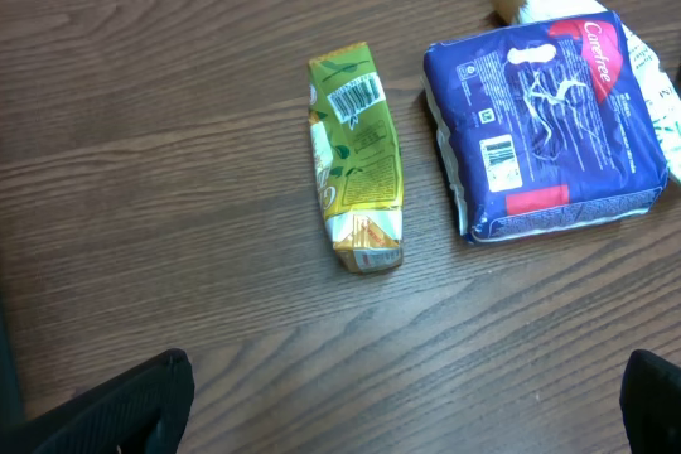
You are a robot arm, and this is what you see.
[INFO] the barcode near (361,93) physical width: 2.0 cm
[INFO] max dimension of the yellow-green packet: 13.6 cm
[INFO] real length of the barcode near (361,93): 3.3 cm
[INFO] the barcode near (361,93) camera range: 24.3 cm
